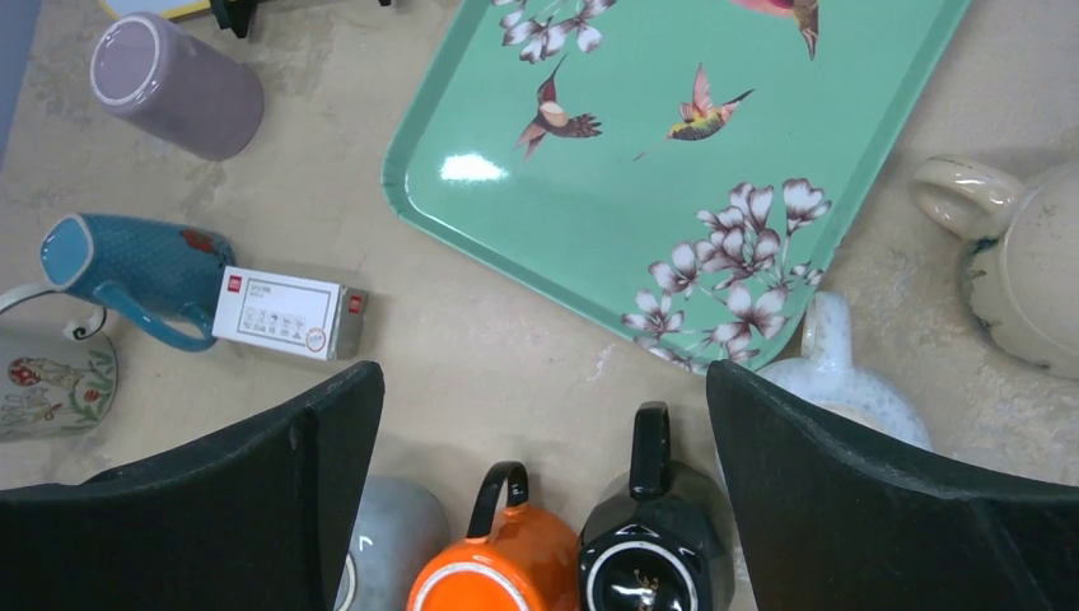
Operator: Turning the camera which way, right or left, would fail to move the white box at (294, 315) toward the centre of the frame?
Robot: right
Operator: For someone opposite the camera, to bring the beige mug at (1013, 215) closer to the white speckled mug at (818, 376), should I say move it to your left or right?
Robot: right
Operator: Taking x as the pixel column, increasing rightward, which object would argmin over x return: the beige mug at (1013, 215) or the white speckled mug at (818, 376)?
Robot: the white speckled mug
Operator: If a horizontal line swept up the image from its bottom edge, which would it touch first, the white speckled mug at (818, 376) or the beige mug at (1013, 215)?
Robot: the white speckled mug
